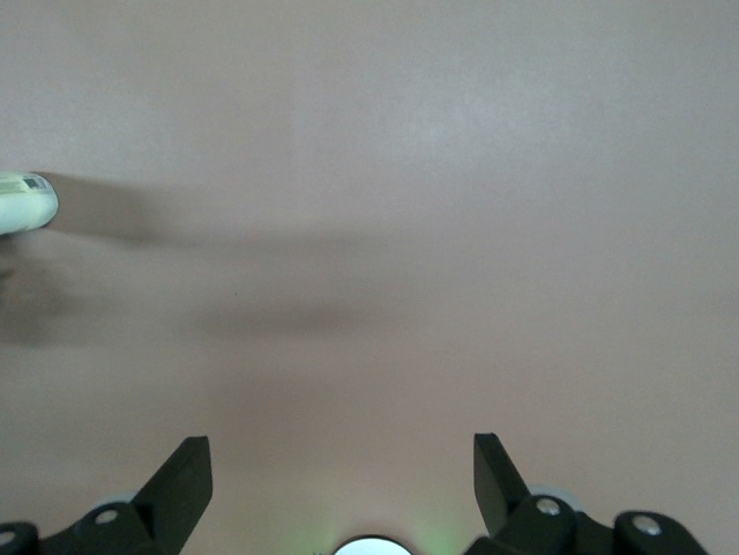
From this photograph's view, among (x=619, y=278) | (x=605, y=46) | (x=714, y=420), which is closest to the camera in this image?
(x=605, y=46)

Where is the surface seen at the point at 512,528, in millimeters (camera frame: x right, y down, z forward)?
(31, 56, 99)

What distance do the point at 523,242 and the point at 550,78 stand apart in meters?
0.196

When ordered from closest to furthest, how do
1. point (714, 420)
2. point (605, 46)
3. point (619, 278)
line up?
point (605, 46)
point (619, 278)
point (714, 420)

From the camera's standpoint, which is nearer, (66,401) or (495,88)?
(495,88)

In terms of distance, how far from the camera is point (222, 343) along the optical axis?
0.623m

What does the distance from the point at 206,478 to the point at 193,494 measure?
0.55 inches

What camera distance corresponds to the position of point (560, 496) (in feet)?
2.159

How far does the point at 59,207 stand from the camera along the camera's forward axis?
1.920ft

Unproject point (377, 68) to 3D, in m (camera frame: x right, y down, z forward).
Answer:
(0.006, -0.249, 0.527)

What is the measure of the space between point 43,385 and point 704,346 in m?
0.934

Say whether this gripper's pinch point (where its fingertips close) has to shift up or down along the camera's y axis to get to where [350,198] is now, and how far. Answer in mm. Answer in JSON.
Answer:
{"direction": "up", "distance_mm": 162}

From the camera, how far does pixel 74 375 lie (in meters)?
0.645

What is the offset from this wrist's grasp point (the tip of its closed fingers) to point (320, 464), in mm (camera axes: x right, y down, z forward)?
(-66, 215, 499)

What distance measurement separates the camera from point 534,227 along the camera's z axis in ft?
1.854

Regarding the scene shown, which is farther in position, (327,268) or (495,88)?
(327,268)

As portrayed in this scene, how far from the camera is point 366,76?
0.530 m

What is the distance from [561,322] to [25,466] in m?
0.828

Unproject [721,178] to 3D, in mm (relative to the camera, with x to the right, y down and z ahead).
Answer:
(427, -123, 541)

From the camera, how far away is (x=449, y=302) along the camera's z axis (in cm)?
59.4

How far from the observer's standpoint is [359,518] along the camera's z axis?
2.242 feet

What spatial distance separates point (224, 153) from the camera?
559mm

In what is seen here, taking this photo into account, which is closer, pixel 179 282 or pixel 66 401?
pixel 179 282

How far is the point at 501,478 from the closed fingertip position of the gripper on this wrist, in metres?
0.064

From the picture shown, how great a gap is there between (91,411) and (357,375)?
40.3 centimetres

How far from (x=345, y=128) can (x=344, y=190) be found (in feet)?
0.242

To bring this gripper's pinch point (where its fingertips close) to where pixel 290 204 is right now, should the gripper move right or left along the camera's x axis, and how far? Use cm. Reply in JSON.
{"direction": "left", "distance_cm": 9.3}
